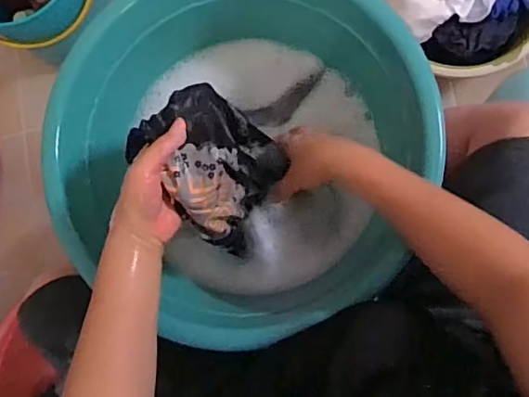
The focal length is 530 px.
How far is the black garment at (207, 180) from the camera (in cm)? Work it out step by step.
Edge pixels: (128, 133), (246, 251)
Physical size ≈ 17.4 cm
Size in pixels = √((246 − 128)² + (251 − 133)²) = 167 px
Depth = focal length × physical size ÷ size in pixels = 530 × 17.4 ÷ 167 = 55.2 cm
